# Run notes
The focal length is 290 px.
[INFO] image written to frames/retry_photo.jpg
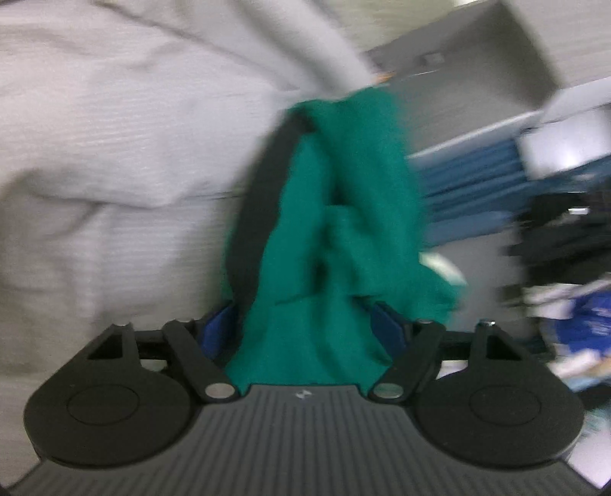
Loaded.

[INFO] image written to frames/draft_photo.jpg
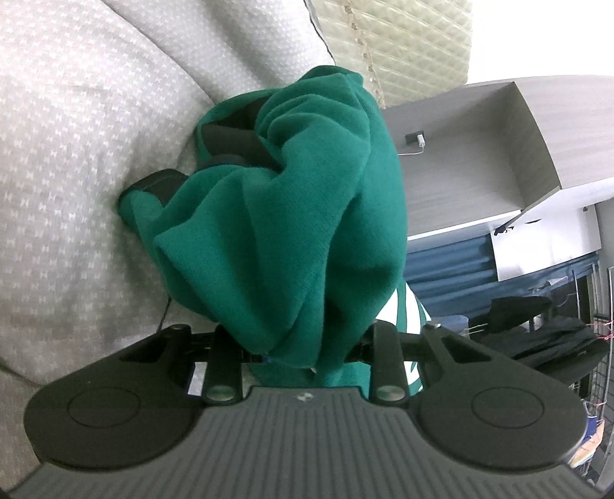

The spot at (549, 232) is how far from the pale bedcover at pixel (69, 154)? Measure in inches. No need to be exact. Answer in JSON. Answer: {"estimate_in": 94}
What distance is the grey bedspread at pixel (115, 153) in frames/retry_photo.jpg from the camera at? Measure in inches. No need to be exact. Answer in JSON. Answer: {"estimate_in": 5}
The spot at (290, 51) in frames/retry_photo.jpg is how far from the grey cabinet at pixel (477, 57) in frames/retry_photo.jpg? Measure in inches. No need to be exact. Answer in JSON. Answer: {"estimate_in": 52}
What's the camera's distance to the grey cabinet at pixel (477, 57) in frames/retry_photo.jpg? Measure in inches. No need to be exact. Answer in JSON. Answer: {"estimate_in": 40}
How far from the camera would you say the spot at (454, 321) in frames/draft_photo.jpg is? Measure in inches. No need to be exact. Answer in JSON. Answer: {"estimate_in": 47}
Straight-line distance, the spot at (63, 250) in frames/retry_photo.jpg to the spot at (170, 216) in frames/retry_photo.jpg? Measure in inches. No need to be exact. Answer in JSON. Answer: {"estimate_in": 3}
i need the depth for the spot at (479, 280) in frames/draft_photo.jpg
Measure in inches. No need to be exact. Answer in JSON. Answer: {"estimate_in": 69}
